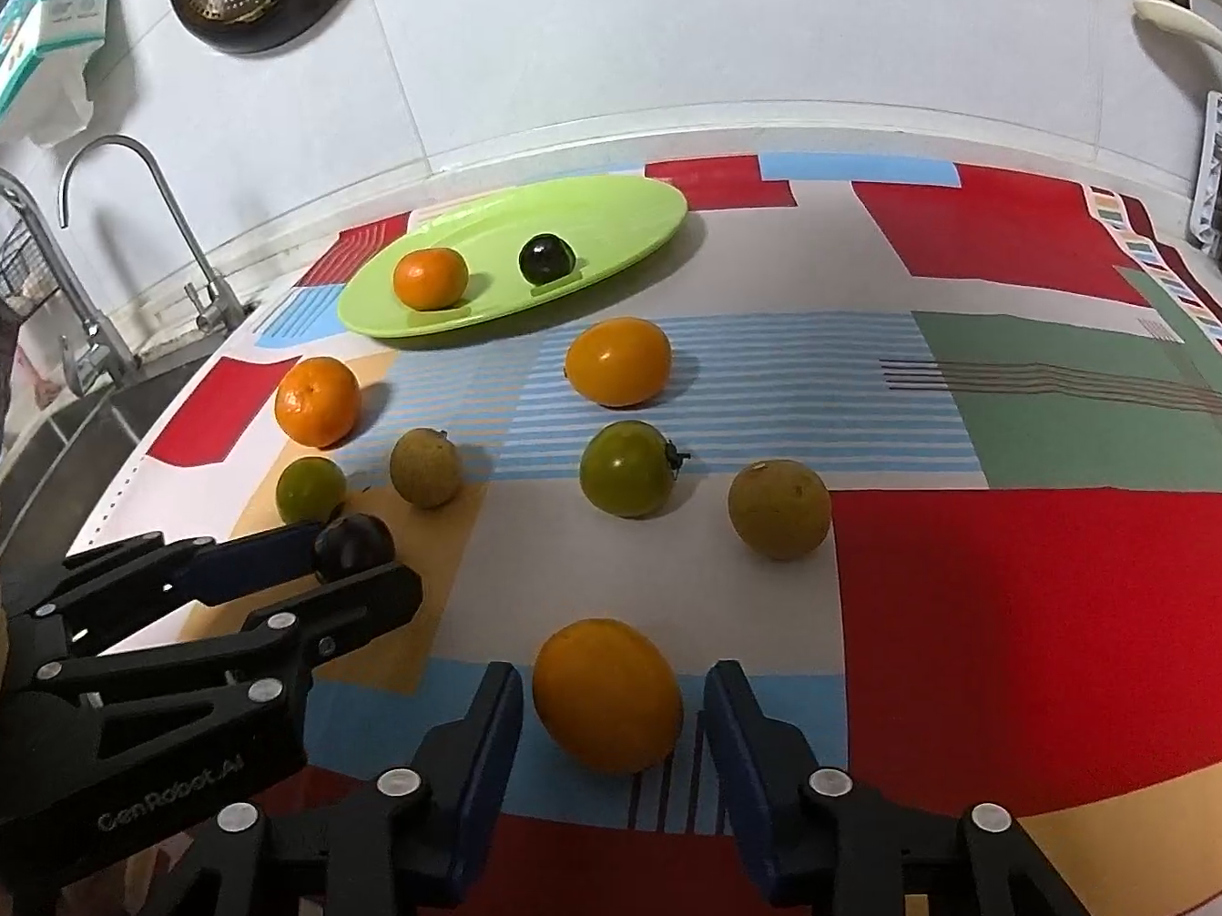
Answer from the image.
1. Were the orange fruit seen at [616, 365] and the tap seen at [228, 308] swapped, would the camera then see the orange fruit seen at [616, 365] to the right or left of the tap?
Left.
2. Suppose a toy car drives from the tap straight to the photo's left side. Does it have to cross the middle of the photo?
No.
